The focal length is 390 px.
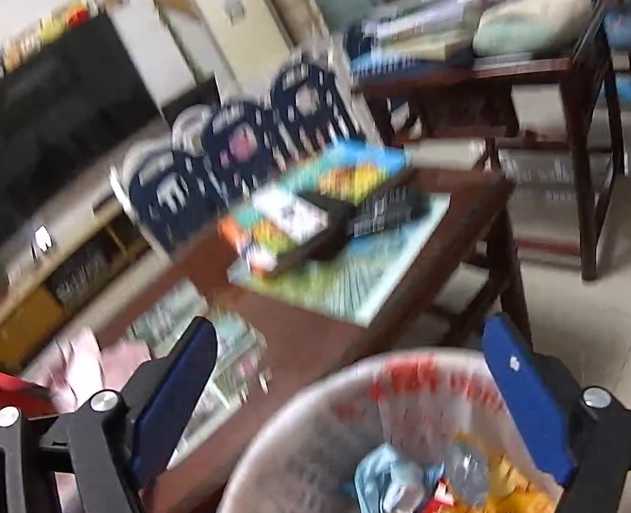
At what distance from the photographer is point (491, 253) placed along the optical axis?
1.829 feet

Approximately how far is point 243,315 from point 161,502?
0.868 feet

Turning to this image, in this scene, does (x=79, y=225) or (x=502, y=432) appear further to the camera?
(x=79, y=225)

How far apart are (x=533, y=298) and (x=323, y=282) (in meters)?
0.613

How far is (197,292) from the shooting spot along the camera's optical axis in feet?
2.016

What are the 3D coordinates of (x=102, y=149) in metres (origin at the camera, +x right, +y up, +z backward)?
(-1.518, 0.703, -2.384)

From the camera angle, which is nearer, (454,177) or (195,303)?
(454,177)

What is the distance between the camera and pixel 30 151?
2.079m

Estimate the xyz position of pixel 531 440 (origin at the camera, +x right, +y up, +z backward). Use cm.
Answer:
(5.1, -4.7, -7.7)

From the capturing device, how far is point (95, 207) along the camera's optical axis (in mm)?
2359

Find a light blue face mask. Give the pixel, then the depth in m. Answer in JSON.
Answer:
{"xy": [388, 477], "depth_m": 0.317}

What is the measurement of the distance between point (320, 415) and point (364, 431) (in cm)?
5.2

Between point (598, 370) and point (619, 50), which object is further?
point (619, 50)

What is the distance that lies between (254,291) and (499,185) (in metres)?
0.360

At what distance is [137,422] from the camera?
7.7 cm

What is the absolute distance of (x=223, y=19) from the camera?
225.9cm

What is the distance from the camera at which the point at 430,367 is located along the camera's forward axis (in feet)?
0.994

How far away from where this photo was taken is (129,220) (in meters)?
2.291
